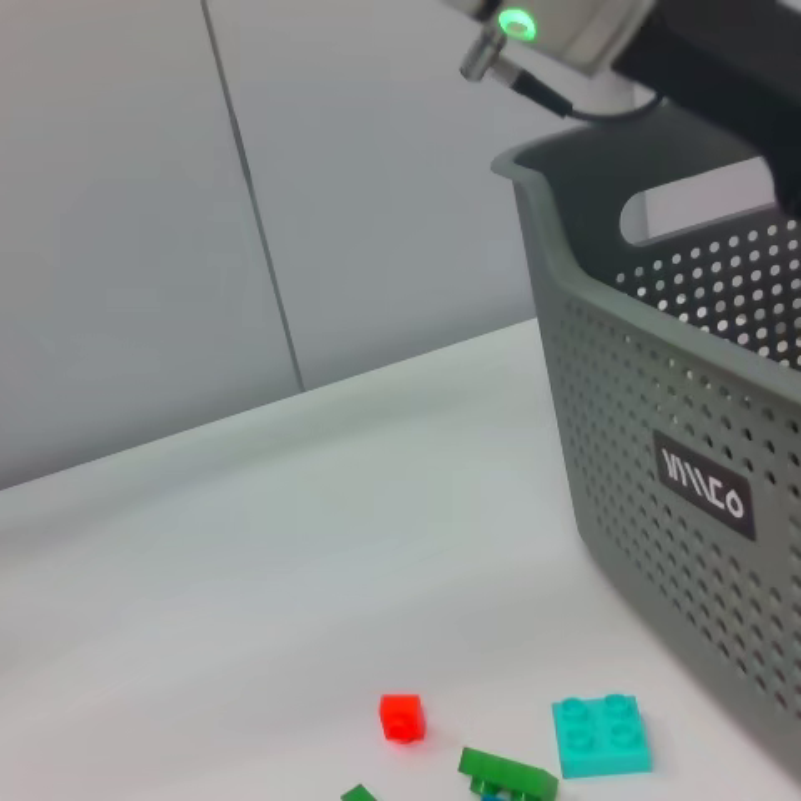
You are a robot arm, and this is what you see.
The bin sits 33.8 centimeters from the camera.
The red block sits 40.7 centimeters from the camera.
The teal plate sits 37.7 centimeters from the camera.
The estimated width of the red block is 1.7 centimeters.
